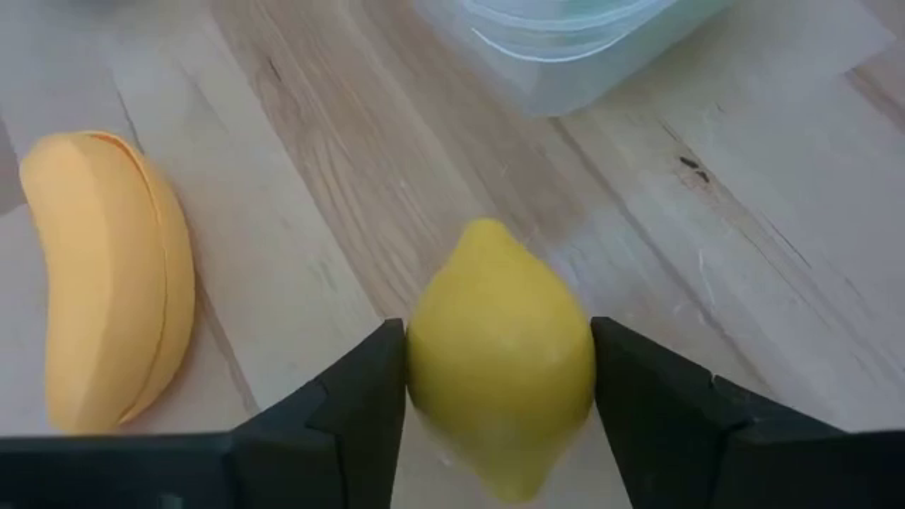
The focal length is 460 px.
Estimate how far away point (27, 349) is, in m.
0.148
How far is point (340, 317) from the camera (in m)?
0.138
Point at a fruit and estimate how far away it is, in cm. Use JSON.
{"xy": [501, 344], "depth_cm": 8.8}
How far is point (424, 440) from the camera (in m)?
0.127
